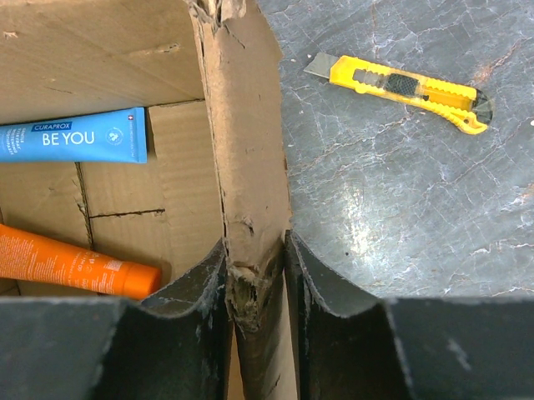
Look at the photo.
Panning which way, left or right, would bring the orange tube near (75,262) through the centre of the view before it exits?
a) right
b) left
b
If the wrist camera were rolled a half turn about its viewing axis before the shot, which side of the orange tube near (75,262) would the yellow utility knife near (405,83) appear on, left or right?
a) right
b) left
b
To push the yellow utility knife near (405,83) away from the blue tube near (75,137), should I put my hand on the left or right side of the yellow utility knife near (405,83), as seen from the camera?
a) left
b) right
a
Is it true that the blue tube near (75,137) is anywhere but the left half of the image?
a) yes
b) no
b
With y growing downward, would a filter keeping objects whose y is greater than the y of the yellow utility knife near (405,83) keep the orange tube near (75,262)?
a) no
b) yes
b
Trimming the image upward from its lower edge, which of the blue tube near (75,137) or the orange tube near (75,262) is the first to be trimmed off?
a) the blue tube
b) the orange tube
b
